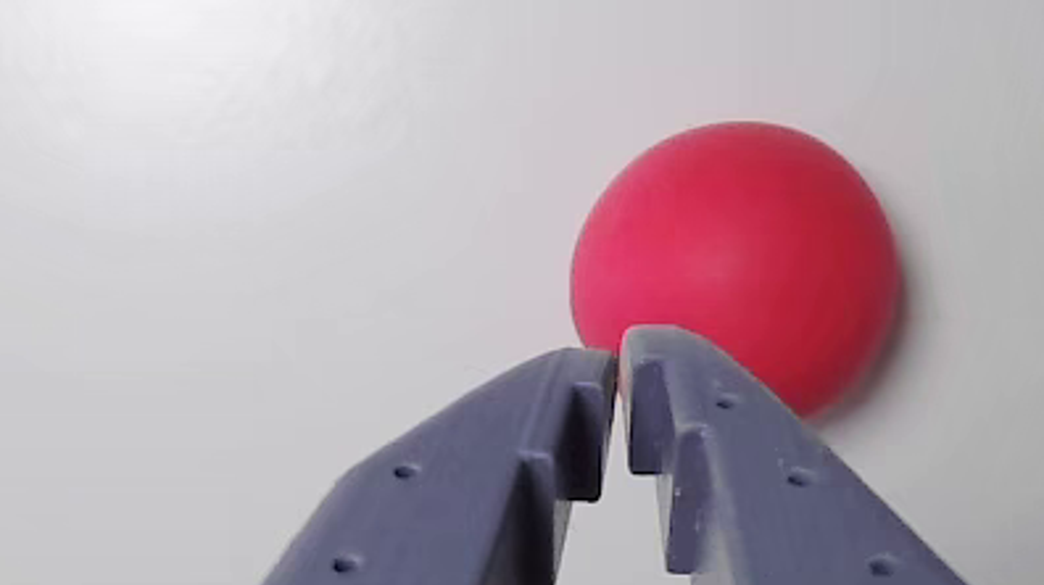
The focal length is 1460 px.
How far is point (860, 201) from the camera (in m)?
0.264
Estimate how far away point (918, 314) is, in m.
0.302
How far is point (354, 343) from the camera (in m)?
0.298
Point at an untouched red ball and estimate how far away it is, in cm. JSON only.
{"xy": [742, 233], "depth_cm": 25.2}
